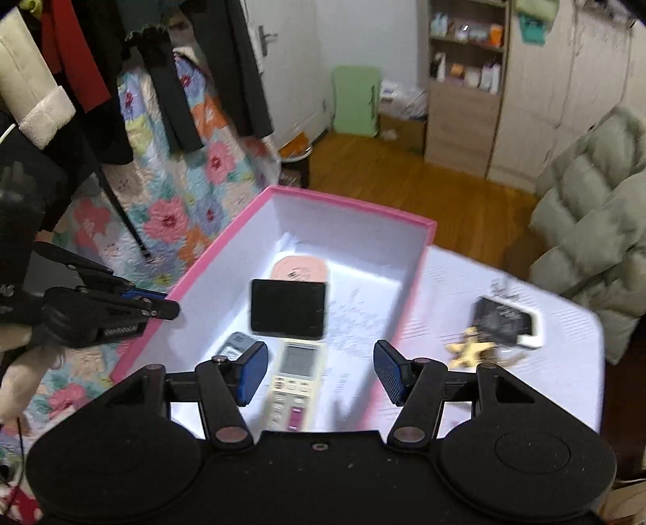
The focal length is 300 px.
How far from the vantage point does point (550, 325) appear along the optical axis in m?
0.310

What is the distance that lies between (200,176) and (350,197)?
0.949 m

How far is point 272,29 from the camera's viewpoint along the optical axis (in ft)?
4.177

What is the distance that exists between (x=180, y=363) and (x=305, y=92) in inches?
82.99

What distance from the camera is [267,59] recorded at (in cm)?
136.8

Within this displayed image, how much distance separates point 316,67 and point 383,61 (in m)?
0.496

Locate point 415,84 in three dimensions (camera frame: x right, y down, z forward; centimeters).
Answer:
(69.2, -140.5, 174.6)

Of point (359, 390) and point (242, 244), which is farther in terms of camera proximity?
point (242, 244)

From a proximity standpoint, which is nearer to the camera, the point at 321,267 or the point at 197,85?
the point at 321,267

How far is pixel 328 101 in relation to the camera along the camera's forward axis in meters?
2.146

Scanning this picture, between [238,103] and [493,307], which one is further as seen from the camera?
[238,103]

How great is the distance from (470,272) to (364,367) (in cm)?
20.1

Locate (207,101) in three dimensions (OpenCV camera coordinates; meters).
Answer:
(-0.391, -0.635, 0.877)

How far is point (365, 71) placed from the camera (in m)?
1.816

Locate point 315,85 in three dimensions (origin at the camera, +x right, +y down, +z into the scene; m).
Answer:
(-0.025, -1.451, 1.908)

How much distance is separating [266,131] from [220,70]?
0.265m

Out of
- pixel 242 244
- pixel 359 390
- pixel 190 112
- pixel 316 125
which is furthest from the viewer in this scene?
pixel 316 125

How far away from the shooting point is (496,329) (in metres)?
0.301

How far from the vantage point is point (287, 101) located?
170.5 centimetres

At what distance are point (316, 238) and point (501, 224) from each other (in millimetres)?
1497

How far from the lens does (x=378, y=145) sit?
2.070m

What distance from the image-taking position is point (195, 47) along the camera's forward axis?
2.324 feet

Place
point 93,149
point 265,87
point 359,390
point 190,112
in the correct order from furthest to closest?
1. point 265,87
2. point 190,112
3. point 93,149
4. point 359,390
